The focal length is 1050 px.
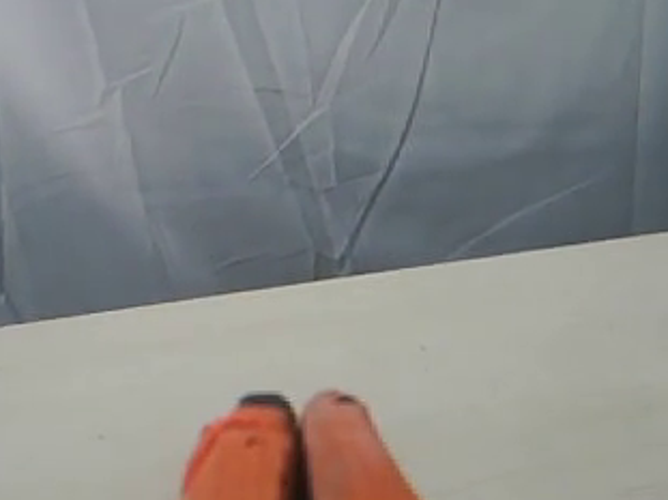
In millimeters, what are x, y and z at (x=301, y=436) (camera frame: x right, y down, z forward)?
(-3, 18, 105)

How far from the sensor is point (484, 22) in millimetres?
799

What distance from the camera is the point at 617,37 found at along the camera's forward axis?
32.43 inches

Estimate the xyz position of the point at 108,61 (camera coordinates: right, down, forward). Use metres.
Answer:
(-0.166, -0.139, 0.764)

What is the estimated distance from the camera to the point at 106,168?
0.81m

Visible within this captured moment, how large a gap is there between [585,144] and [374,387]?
0.34 metres

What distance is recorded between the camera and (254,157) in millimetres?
832

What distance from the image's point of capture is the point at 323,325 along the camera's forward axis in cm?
70.0

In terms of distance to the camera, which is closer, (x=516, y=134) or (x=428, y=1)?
(x=428, y=1)

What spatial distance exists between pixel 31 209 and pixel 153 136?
0.11 metres

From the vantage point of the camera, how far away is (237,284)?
35.22 inches

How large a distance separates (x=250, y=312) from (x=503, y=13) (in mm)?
300

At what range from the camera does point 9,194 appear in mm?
804

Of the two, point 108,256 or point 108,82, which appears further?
point 108,256

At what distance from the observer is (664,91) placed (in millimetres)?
857

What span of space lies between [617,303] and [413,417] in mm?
173

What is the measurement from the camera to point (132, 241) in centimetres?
85.2

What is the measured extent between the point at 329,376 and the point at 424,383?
0.06 meters

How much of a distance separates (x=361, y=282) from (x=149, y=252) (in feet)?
0.69

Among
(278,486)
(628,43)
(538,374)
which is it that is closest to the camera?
(278,486)

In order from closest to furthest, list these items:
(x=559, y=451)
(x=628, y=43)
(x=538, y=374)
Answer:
(x=559, y=451)
(x=538, y=374)
(x=628, y=43)

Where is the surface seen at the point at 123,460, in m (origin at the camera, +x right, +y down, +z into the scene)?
(-0.120, 0.119, 0.604)

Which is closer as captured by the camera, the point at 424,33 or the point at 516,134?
the point at 424,33
